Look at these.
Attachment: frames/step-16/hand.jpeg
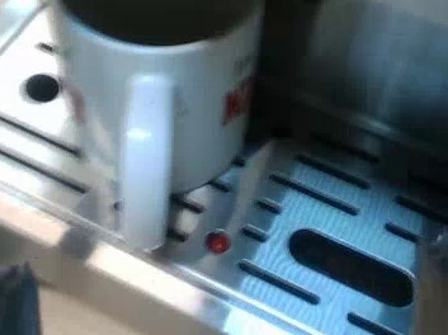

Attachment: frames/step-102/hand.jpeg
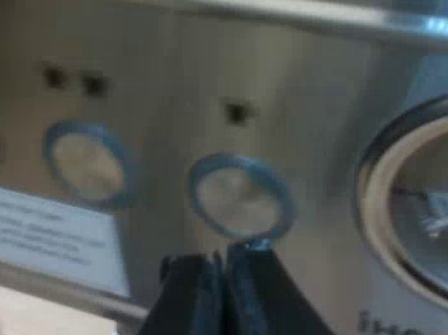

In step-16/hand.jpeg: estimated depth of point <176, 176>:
33 cm
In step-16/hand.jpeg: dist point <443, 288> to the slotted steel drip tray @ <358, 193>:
25 cm
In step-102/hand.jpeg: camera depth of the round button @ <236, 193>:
14 cm
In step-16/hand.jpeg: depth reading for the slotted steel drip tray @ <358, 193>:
35 cm
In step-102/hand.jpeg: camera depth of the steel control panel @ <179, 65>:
12 cm
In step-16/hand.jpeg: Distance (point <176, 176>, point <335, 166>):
8 cm
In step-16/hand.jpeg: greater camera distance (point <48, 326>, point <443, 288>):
point <48, 326>
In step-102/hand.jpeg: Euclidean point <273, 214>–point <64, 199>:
5 cm
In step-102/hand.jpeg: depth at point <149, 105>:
13 cm
